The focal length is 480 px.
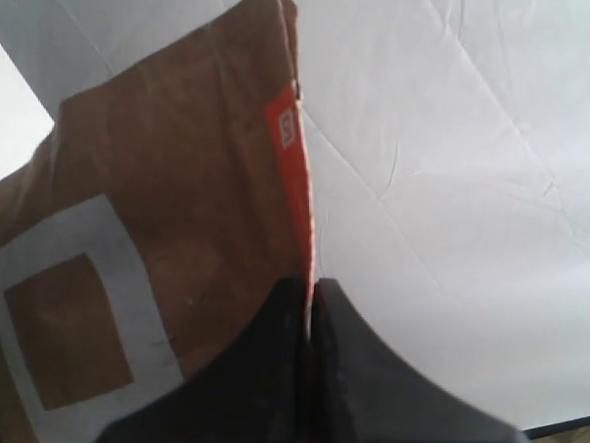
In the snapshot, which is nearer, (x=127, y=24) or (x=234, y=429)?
(x=234, y=429)

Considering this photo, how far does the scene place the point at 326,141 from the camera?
80.5 cm

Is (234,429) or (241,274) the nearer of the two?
(234,429)

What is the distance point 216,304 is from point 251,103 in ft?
0.201

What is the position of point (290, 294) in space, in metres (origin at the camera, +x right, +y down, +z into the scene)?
(-0.001, 0.016, 0.106)

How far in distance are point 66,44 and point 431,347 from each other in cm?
87.7

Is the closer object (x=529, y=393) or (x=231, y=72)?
(x=231, y=72)

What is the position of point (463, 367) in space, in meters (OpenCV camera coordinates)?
(0.314, 0.271, 0.913)

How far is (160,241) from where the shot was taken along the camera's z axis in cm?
15.6

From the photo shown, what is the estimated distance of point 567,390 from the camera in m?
0.851

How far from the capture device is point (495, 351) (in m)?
0.877

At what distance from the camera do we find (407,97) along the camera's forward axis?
72.5 centimetres

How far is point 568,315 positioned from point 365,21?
22.79 inches

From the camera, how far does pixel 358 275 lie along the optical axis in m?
0.906

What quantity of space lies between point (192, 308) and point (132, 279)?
24 millimetres

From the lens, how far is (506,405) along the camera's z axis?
35.39 inches

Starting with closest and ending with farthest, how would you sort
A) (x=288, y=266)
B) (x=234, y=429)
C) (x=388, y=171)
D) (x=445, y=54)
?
(x=234, y=429) → (x=288, y=266) → (x=445, y=54) → (x=388, y=171)

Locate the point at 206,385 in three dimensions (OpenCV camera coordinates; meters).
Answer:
(-0.013, 0.023, 0.070)

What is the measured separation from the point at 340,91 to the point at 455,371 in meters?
0.564

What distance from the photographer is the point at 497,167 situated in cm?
73.8

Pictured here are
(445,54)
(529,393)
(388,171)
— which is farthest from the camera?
(529,393)

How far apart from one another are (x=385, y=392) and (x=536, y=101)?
28.13 inches

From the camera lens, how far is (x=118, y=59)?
2.810 ft
